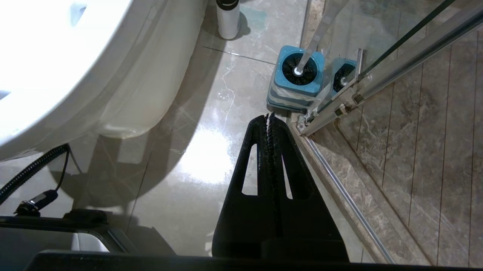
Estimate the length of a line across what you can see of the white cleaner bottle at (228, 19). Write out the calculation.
Physical size ≈ 5.6 cm
Endpoints: (217, 19), (239, 19)
Apparent size = 239 − 217 = 22 px
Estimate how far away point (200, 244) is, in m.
0.61
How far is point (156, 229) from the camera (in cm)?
61.5
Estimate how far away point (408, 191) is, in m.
0.64
